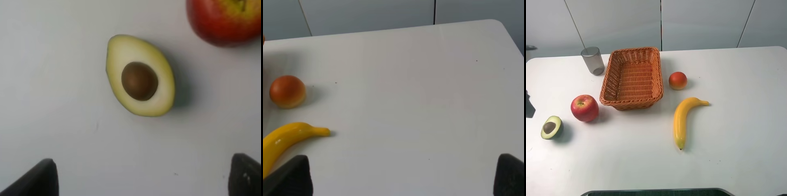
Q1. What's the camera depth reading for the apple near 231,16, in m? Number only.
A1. 0.216

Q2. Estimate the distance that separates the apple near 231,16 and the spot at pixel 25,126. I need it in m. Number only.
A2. 0.245

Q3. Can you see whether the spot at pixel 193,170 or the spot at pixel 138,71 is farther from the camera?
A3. spot at pixel 193,170

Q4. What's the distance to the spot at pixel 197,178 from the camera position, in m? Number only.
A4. 0.296

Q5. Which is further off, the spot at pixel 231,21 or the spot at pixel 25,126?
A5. spot at pixel 25,126

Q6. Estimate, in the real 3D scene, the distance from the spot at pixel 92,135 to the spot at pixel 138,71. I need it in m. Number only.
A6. 0.100

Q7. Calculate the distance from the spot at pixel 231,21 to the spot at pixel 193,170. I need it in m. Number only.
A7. 0.163

